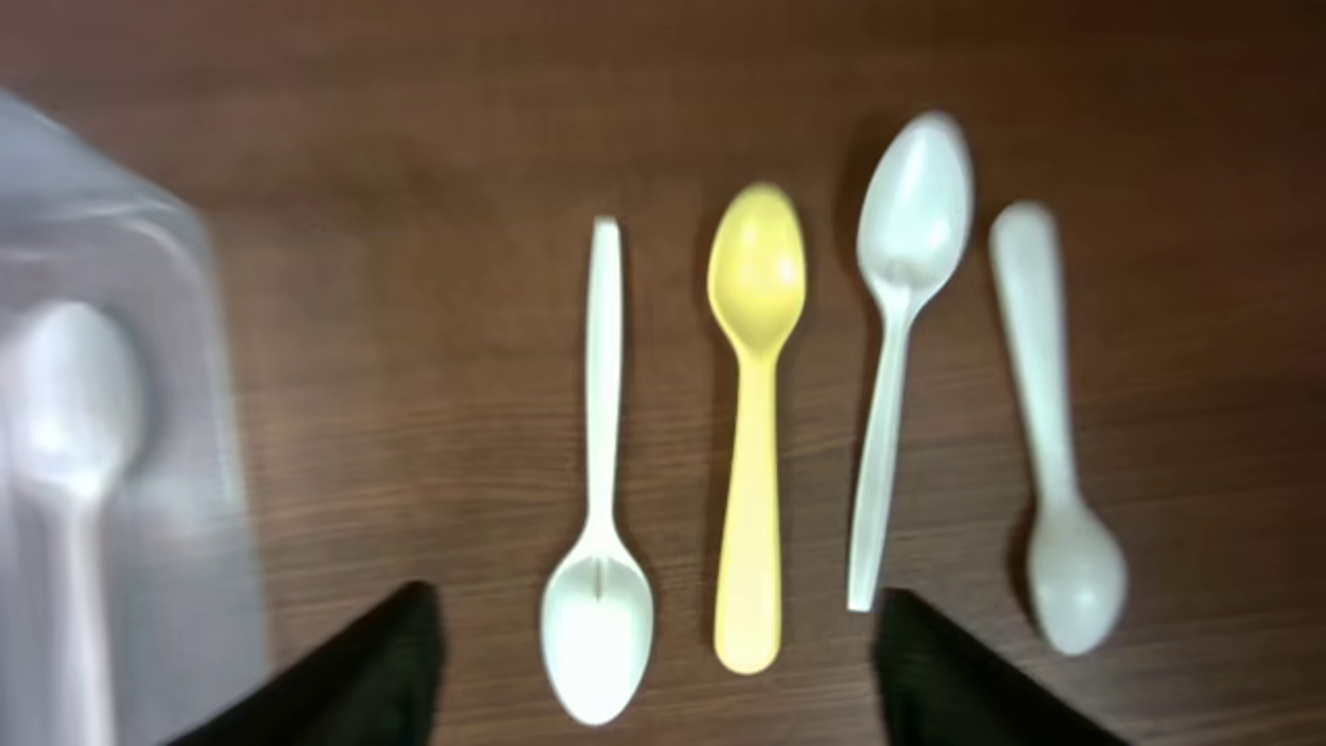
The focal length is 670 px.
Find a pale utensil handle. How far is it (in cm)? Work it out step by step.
Location: (748, 614)
Endpoints: (747, 361), (747, 672)
Size in the image = 672 - 361 = 311 px
Physical size ~ 10.3 cm
Depth = focal length * physical size / size in the image = 670 * 10.3 / 311 = 22.2 cm
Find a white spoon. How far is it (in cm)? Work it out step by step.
Location: (1074, 558)
Endpoints: (1021, 203), (1089, 647)
Size in the image = sqrt((1089 - 1021)**2 + (647 - 203)**2) = 449 px
Physical size ~ 15.8 cm
Depth = focal length * physical size / size in the image = 670 * 15.8 / 449 = 23.6 cm
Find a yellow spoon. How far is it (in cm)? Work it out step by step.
Location: (757, 260)
Endpoints: (757, 185), (757, 670)
Size in the image = 670 - 185 = 485 px
Physical size ~ 16.1 cm
Depth = focal length * physical size / size in the image = 670 * 16.1 / 485 = 22.2 cm
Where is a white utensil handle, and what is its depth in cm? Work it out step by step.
Location: (1028, 272)
Endpoints: (1018, 203), (1057, 493)
Size in the image = sqrt((1057 - 1018)**2 + (493 - 203)**2) = 293 px
Physical size ~ 10.4 cm
Depth = focal length * physical size / size in the image = 670 * 10.4 / 293 = 23.8 cm
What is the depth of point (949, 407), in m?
0.239
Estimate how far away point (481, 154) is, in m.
0.230
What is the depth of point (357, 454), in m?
0.220
